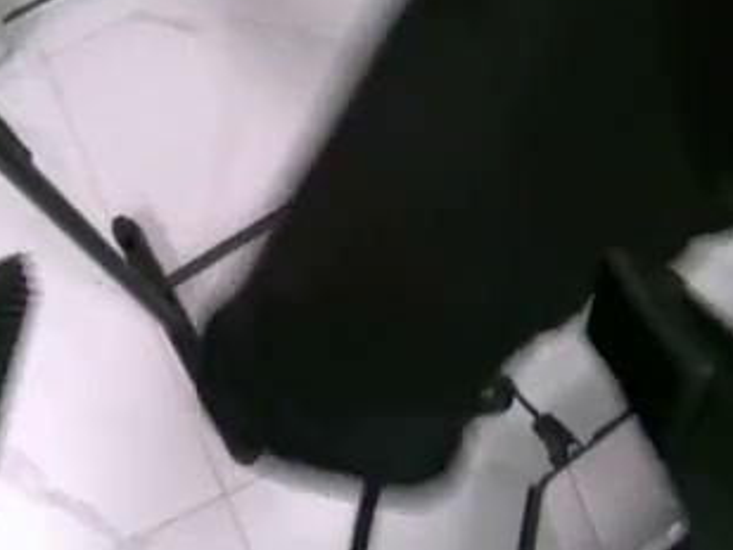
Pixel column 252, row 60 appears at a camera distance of 122.8 cm.
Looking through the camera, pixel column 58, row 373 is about 105.2 cm away.
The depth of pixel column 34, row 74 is 124.7 cm.
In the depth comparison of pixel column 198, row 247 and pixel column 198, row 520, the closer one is pixel column 198, row 520.
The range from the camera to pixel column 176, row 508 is 97.4 cm.
